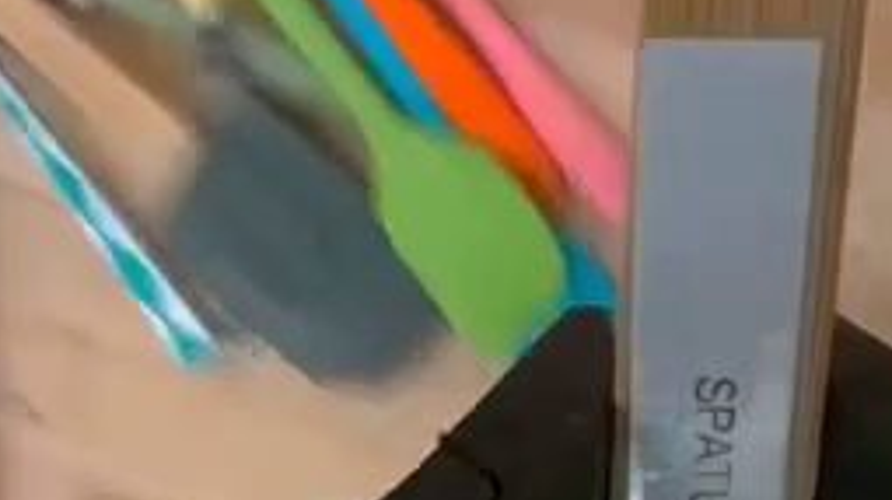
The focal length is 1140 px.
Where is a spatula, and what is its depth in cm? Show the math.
Location: (753, 40)
Opposite edges: (634, 168), (843, 183)
Size in the image = sqrt((843 - 634)^2 + (183 - 168)^2) = 210 px
Actual size: about 1.4 cm
Distance = focal length * actual size / size in the image = 1140 * 1.4 / 210 = 7.6 cm
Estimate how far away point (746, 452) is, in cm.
8.3
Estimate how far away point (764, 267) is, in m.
0.079
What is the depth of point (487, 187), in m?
0.312
